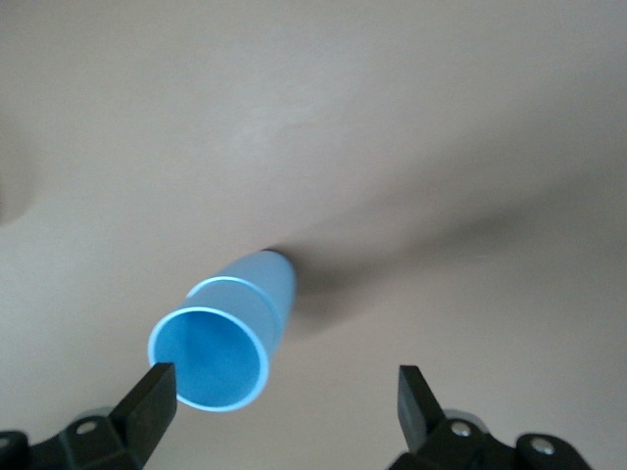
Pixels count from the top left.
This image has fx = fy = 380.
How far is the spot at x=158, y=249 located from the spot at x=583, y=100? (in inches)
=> 16.3
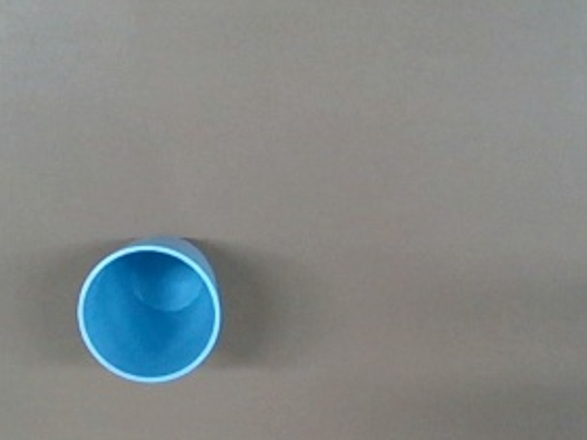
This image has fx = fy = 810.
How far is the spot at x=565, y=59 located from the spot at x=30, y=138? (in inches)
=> 13.8
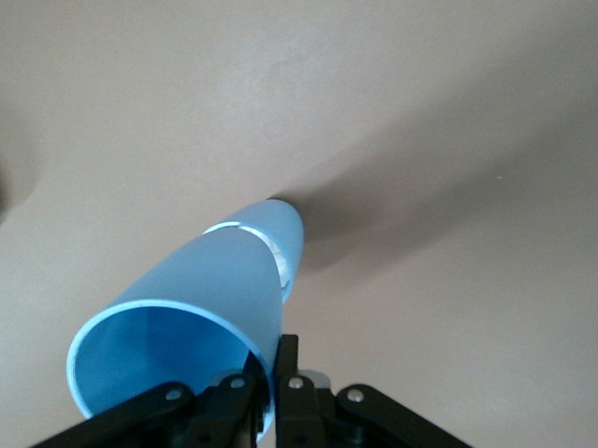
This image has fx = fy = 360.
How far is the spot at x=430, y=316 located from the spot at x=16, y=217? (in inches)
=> 18.8
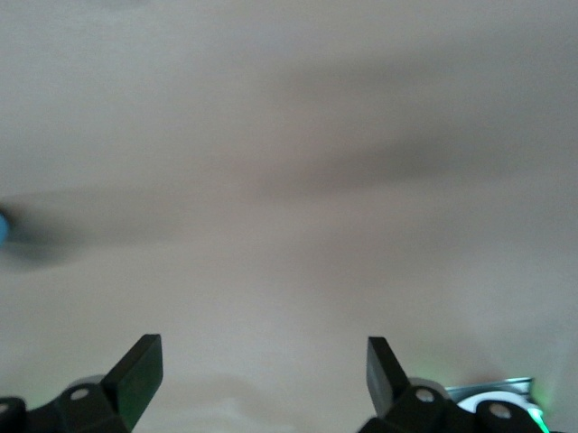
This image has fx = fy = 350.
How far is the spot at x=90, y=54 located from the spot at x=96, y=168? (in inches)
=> 4.7
